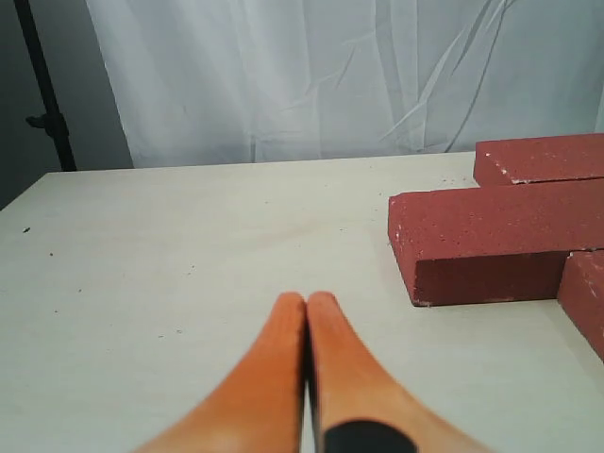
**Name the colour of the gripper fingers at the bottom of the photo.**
The gripper fingers are orange.

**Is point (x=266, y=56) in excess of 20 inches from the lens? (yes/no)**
yes

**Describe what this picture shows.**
Two orange gripper fingers point over a pale tabletop with dark red rectangular blocks on the right, a whitish sheet hanging behind it and a dark pole at the left.

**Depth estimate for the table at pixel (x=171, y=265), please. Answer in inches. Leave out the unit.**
19

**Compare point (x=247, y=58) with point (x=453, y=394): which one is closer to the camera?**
point (x=453, y=394)

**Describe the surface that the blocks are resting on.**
The blocks are resting on a pale, flat tabletop with a few small dark marks.

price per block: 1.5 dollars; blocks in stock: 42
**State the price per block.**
The price per block is 1.5 dollars.

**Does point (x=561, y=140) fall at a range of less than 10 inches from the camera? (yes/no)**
no

